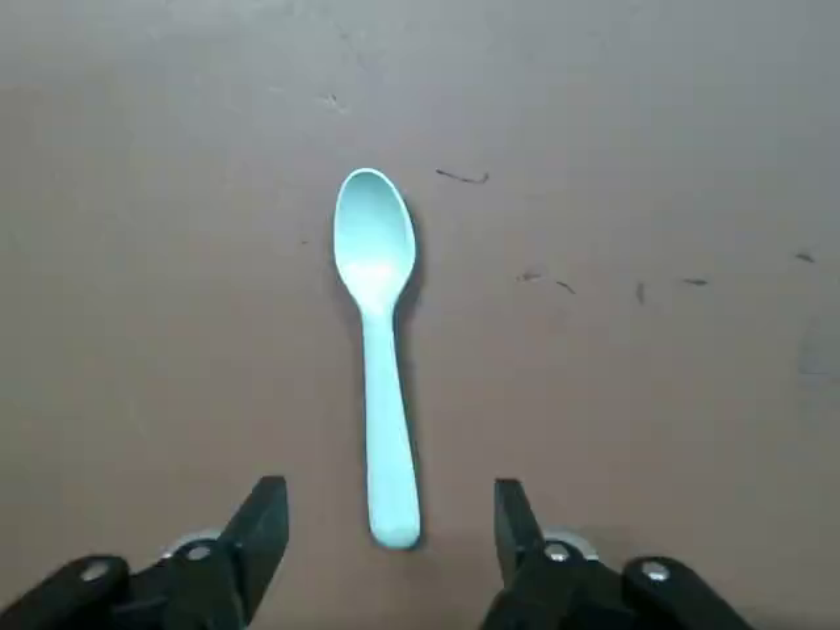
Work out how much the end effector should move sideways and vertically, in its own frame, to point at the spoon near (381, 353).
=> Shift 0.8cm to the left and 3.3cm up.
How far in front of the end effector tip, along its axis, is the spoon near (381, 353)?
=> About 5.9cm, forward only.
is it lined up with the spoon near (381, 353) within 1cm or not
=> no
